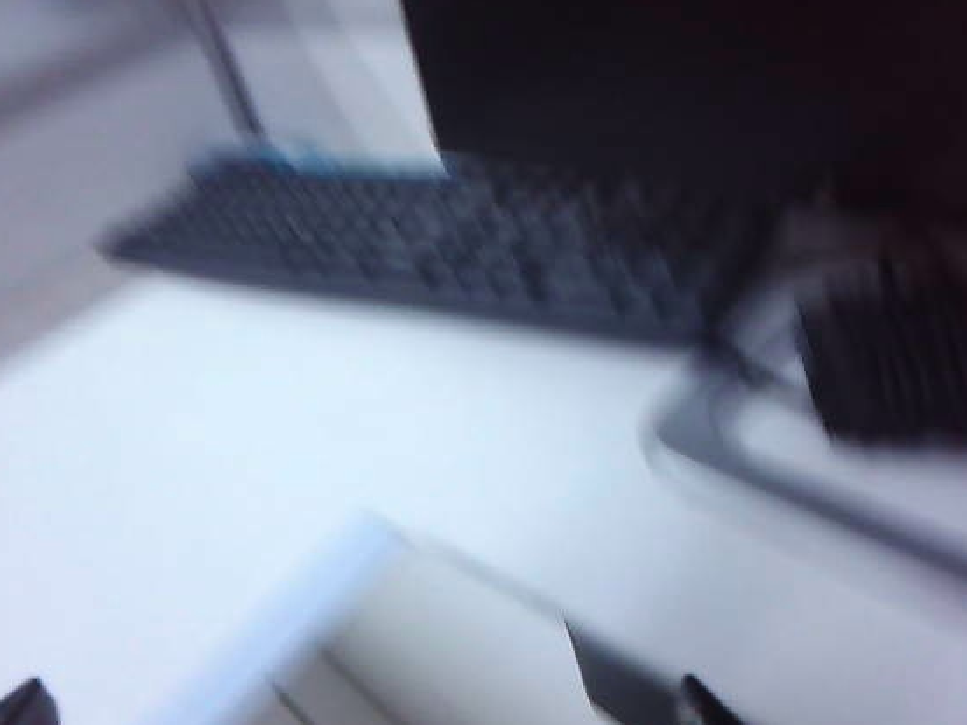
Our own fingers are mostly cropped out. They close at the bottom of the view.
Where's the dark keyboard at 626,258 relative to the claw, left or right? Confirmed: right.
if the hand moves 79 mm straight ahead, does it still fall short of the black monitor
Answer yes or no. Yes.
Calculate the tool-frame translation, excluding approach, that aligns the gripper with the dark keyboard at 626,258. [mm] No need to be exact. Move the gripper 92 mm right and 67 mm down.
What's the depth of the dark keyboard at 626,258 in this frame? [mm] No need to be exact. Close to 381 mm.
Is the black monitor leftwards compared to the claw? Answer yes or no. No.
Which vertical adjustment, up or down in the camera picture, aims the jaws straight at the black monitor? That's a move up.
